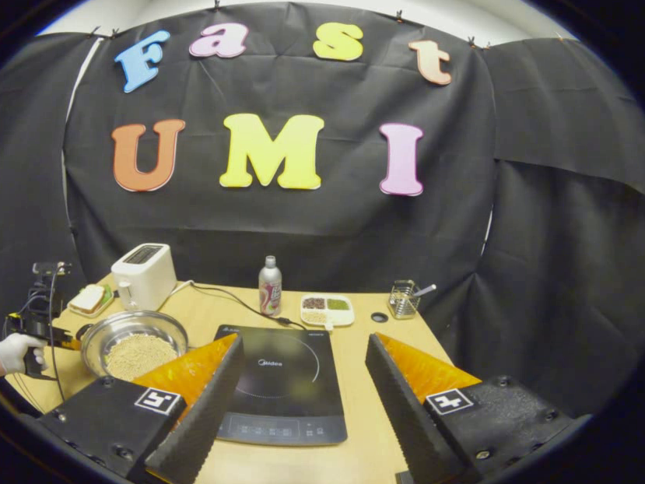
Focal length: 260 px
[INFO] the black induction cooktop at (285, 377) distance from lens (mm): 427
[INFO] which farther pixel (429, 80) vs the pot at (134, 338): pixel (429, 80)
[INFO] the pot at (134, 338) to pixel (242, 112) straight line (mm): 883
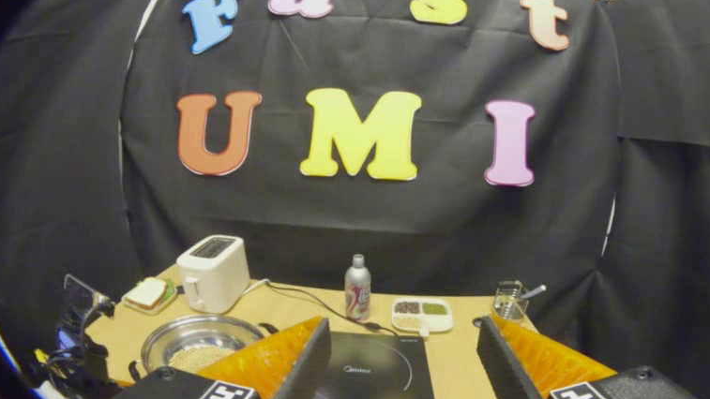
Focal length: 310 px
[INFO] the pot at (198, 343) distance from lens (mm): 530
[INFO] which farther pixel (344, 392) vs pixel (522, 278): pixel (522, 278)
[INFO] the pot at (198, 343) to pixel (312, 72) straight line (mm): 932
